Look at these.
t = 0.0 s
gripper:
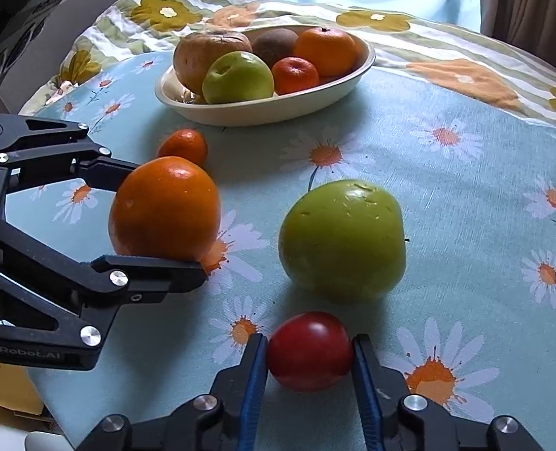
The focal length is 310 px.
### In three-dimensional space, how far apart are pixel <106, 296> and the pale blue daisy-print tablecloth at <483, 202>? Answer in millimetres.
205 millimetres

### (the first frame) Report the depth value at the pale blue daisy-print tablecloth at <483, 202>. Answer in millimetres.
165 millimetres

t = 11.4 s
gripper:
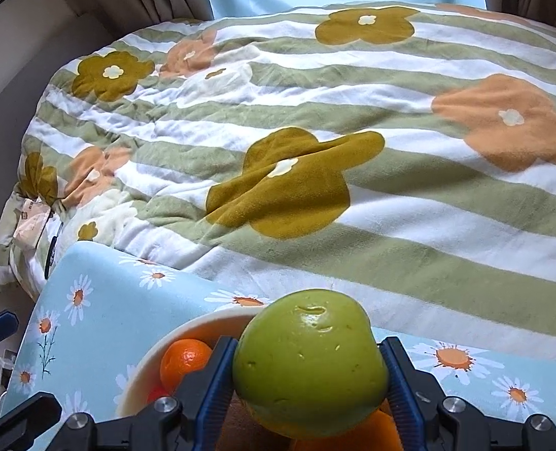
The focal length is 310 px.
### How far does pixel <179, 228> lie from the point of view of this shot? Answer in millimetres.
531 millimetres

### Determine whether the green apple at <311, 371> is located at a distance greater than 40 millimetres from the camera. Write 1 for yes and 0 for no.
1

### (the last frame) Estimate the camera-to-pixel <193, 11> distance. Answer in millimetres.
1135 millimetres

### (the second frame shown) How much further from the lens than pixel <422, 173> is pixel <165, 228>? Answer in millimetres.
143 millimetres

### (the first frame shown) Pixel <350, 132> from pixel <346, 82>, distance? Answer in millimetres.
38 millimetres

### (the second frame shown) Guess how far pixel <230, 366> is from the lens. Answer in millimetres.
100 millimetres

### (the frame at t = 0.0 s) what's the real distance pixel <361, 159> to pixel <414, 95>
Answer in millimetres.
110 millimetres

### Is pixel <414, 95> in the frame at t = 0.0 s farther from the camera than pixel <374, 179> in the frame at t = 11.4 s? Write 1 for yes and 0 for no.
0

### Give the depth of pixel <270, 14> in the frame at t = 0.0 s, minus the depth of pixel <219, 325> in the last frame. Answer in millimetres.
819 millimetres

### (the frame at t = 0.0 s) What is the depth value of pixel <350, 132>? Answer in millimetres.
219 millimetres

